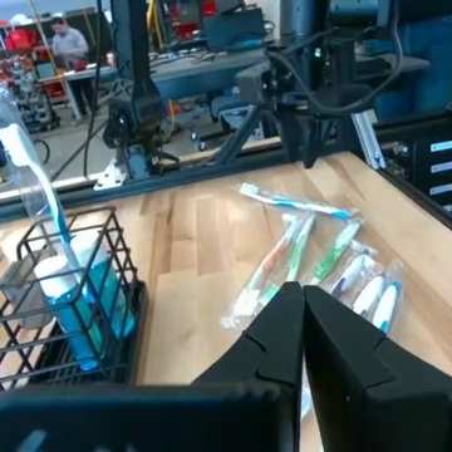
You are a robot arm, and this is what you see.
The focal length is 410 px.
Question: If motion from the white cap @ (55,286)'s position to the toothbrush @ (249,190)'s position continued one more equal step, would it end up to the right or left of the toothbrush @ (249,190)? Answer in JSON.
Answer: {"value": "right"}

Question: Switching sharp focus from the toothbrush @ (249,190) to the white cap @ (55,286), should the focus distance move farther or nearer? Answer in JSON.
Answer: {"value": "nearer"}

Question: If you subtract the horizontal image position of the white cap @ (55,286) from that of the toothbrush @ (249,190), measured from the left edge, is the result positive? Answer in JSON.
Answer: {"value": "yes"}

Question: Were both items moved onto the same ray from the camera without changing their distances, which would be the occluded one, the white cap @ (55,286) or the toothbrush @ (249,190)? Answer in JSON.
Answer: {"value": "the toothbrush"}

